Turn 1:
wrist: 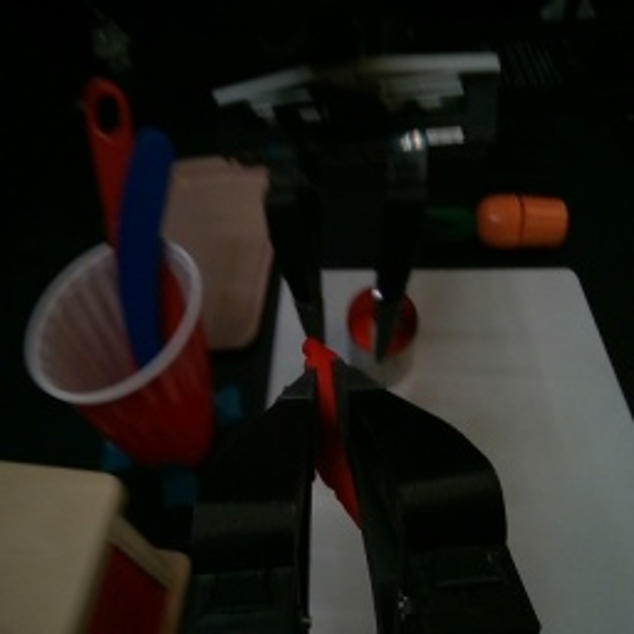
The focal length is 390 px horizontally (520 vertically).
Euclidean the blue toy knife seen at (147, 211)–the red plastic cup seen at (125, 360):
8.9 cm
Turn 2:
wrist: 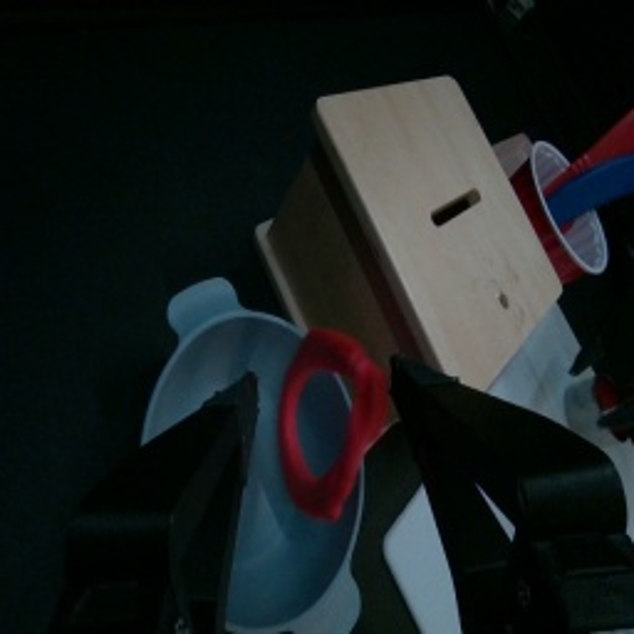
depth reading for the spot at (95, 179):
26.4 cm
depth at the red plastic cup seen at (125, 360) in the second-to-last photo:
26.9 cm
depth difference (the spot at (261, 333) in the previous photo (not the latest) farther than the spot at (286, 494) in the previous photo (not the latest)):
29.3 cm
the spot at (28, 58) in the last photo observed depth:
26.9 cm
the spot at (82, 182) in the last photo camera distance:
25.9 cm
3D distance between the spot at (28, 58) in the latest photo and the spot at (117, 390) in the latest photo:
19.2 cm
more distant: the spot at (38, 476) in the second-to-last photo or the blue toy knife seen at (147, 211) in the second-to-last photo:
The blue toy knife seen at (147, 211) in the second-to-last photo
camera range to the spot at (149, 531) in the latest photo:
7.0 cm
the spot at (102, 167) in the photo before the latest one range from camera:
22.6 cm
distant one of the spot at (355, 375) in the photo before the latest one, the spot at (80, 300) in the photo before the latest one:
The spot at (80, 300) in the photo before the latest one
